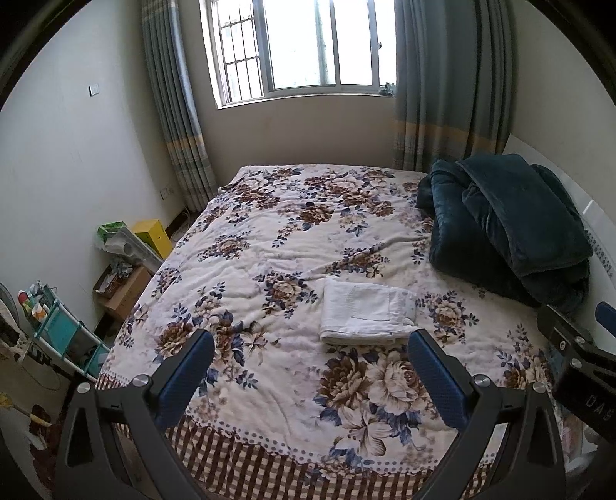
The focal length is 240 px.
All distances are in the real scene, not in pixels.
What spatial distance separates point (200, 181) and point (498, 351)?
2.697 meters

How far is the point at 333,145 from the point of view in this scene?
188.3 centimetres

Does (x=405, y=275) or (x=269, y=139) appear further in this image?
(x=269, y=139)

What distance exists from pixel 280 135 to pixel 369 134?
0.776 meters

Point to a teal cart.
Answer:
[58,327]

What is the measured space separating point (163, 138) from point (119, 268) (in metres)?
1.549

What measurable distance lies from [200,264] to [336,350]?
0.615m

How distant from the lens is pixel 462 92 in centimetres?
119.7

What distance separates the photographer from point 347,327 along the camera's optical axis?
0.626m

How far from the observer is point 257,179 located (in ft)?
4.709

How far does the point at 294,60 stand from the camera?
157.5 cm

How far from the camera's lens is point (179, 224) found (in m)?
2.430

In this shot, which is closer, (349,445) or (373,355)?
(349,445)

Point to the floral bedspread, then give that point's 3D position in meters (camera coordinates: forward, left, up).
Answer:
(270, 239), at (0.968, 0.133, 0.107)

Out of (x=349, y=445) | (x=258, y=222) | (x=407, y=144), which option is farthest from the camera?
(x=407, y=144)

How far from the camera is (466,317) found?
0.626 metres

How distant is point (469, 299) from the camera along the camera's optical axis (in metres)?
0.667

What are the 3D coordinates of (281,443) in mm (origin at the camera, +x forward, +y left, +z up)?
(433, 49, -405)

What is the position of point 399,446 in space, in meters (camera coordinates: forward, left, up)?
(0.402, -0.224, -0.421)
